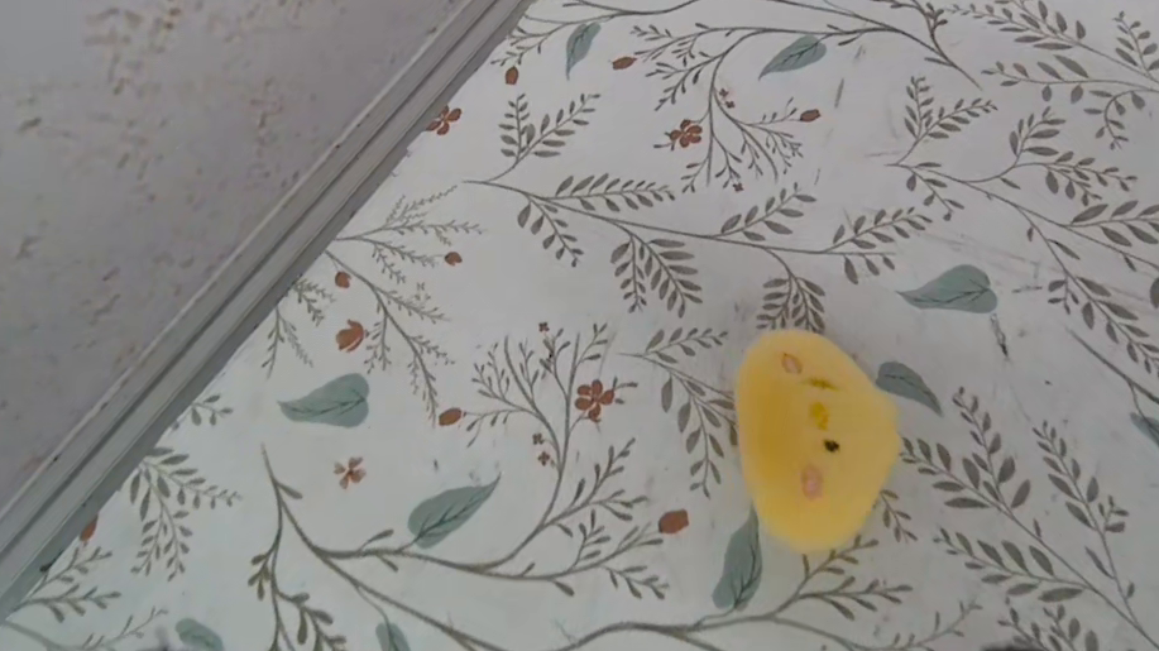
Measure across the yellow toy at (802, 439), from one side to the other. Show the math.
Real span ≈ 4.7 cm
Edges: (738, 448), (896, 428)
Span in pixels = √((896 − 738)² + (448 − 428)²) = 159 px
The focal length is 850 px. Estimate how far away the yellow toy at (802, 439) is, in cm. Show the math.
Depth = focal length × real span ÷ span in pixels = 850 × 4.7 ÷ 159 = 25.1 cm
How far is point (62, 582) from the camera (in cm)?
28.0
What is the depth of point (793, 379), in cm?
26.0
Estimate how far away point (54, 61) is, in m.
0.301
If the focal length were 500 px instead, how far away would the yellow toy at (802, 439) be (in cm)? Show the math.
Depth = focal length × real span ÷ span in pixels = 500 × 4.7 ÷ 159 = 14.8 cm
